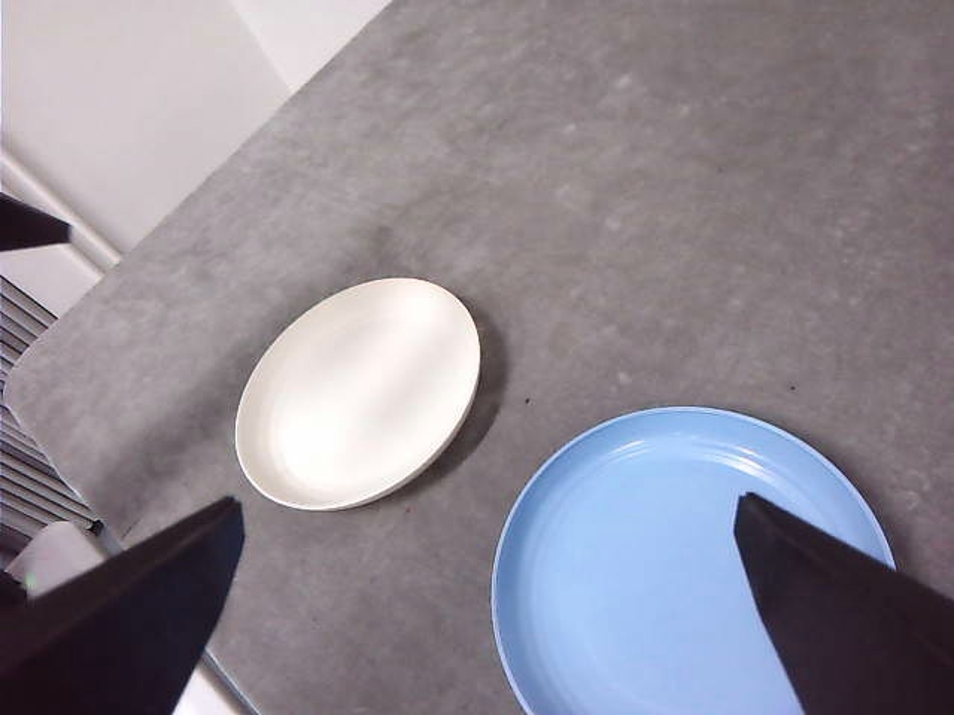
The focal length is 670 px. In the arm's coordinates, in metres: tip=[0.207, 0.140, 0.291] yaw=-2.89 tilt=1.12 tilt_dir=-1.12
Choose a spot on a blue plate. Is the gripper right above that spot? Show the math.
Blue plate: pixel (680, 574)
Where the gripper would land: below the picture
Offset right in the picture ≈ 0.007 m
Offset up in the picture ≈ 0.091 m
Picture right, in the arm's axes = (cos(yaw), sin(yaw)) = (cos(-2.89), sin(-2.89)) = (-0.969, -0.249)
Picture up, in the arm's axes = (-sin(yaw), cos(yaw)) = (0.249, -0.969)
Move = offset right × picture right + offset up × picture up = 0.007 × (-0.969, -0.249) + 0.091 × (0.249, -0.969) = (0.016, -0.090) m
Target = tip + move = (0.207, 0.140) + (0.016, -0.090) = (0.223, 0.050) m
Length of the move = √(0.016² + (-0.090)²) = 0.091 m
Lined up (within 0.02 m)? 0.091 ≥ 0.02, so no
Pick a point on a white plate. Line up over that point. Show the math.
White plate: pixel (358, 393)
Where the gripper would land: below the picture
Offset right in the picture ≈ -0.204 m
Offset up in the picture ≈ 0.258 m
Picture right, in the arm's axes = (cos(yaw), sin(yaw)) = (cos(-2.89), sin(-2.89)) = (-0.969, -0.249)
Picture up, in the arm's axes = (-sin(yaw), cos(yaw)) = (0.249, -0.969)
Move = offset right × picture right + offset up × picture up = -0.204 × (-0.969, -0.249) + 0.258 × (0.249, -0.969) = (0.262, -0.199) m
Target = tip + move = (0.207, 0.140) + (0.262, -0.199) = (0.469, -0.059) m
Length of the move = √(0.262² + (-0.199)²) = 0.329 m
Lined up to begin with (within 0.02 m)? 0.329 ≥ 0.02, so no
